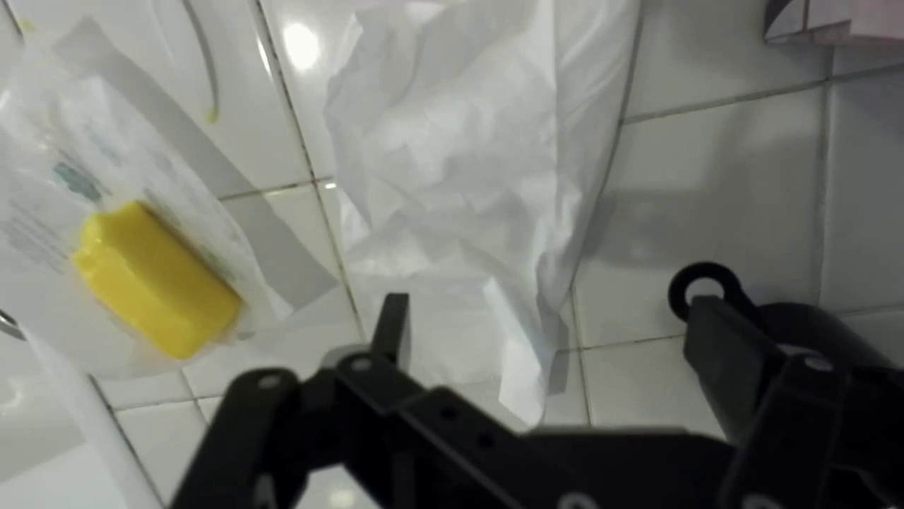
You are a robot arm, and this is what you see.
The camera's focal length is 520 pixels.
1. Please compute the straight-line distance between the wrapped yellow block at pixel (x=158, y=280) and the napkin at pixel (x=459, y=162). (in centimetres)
15.0 centimetres
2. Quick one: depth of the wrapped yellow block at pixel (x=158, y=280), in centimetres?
24.1 centimetres
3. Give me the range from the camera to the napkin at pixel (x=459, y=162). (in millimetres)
226 millimetres
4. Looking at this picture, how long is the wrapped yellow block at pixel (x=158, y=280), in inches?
3.0 inches
